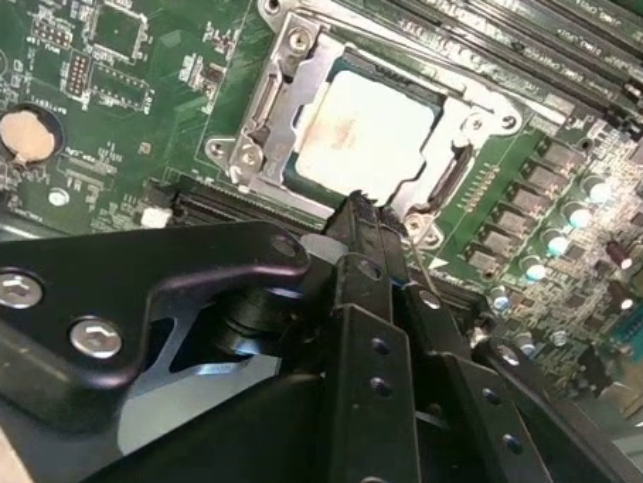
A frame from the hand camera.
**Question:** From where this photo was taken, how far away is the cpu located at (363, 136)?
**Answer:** The camera sees the cpu located at (363, 136) at a depth of 0.203 m.

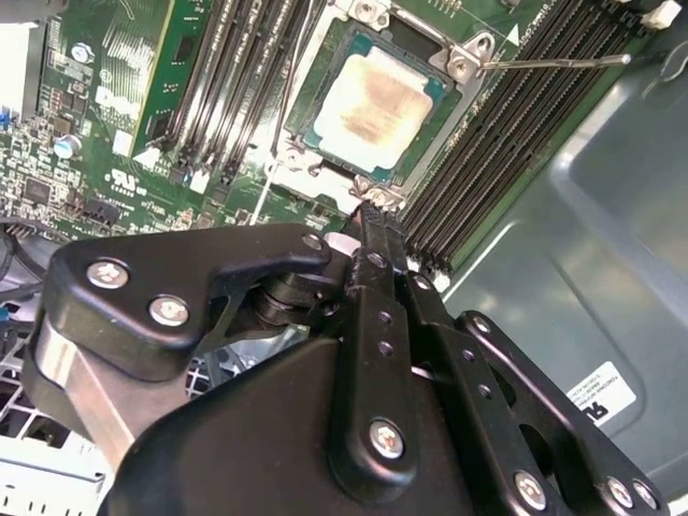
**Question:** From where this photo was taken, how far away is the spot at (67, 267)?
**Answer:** The camera sees the spot at (67, 267) at a depth of 0.066 m.

